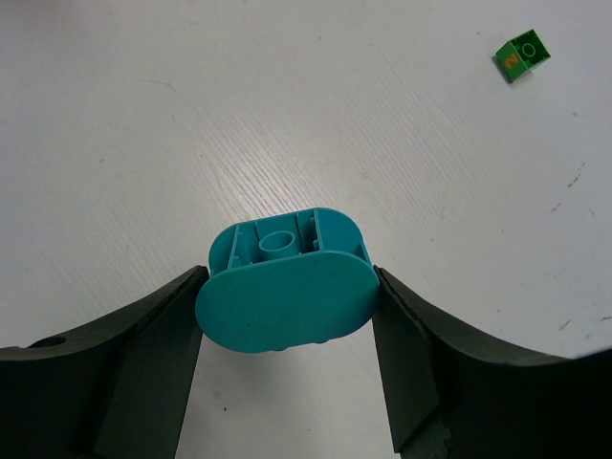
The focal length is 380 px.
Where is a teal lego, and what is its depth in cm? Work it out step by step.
Location: (294, 281)
Edge pixels: (197, 298), (371, 265)
Span in pixels = sqrt((371 - 197)**2 + (298 - 265)**2) = 177 px
Real span ~ 5.7 cm
Depth = focal length * real span / span in pixels = 380 * 5.7 / 177 = 12.2 cm
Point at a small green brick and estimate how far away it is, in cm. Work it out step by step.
Location: (523, 53)
Edge pixels: (512, 39), (531, 70)
Span in pixels = sqrt((531 - 512)**2 + (70 - 39)**2) = 36 px
Real span ~ 3.3 cm
Depth = focal length * real span / span in pixels = 380 * 3.3 / 36 = 34.8 cm
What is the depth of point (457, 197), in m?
0.323
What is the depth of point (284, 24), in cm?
32.2
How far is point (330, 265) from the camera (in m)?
0.118
